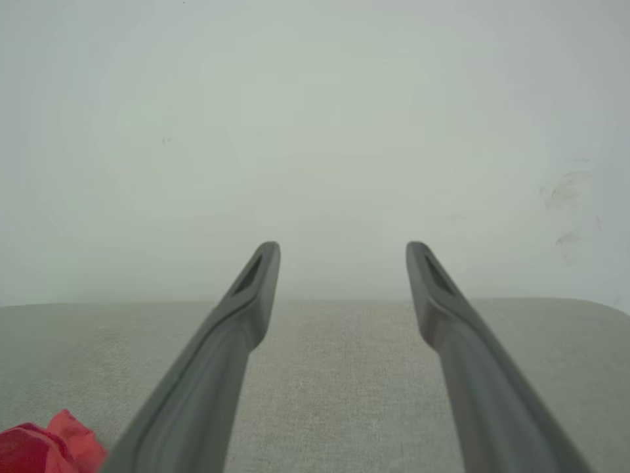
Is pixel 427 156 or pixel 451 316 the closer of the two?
pixel 451 316

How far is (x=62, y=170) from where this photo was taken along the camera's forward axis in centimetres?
70.8

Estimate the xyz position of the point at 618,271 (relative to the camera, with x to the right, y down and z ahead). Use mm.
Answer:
(581, 68, 554)

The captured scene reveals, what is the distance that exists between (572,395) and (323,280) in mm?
461

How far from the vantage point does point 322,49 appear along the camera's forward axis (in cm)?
53.5

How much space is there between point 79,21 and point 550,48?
831 mm

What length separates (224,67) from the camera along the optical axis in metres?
0.57

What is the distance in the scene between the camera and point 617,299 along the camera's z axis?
1.870 ft

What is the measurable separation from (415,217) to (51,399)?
1.858ft

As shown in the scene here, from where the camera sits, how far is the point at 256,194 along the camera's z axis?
0.64 metres

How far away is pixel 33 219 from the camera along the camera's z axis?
30.19 inches

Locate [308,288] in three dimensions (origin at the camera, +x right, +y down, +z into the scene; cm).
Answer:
(-1.2, 11.0, 68.3)

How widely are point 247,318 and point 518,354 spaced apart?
34.8 centimetres

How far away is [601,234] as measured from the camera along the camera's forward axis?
1.776ft

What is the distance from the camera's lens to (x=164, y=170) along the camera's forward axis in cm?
66.0

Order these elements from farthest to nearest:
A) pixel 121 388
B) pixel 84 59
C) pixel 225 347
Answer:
pixel 84 59 → pixel 121 388 → pixel 225 347

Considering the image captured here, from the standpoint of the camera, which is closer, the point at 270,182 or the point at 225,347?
the point at 225,347

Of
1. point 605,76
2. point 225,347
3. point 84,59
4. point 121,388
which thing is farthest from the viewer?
point 84,59

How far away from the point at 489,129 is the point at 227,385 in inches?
23.54

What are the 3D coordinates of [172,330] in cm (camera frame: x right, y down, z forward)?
(-18.9, 12.5, 44.2)

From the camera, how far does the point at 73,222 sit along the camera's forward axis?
0.74 meters

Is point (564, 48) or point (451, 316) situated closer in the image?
point (451, 316)

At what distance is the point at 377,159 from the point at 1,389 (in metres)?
0.59
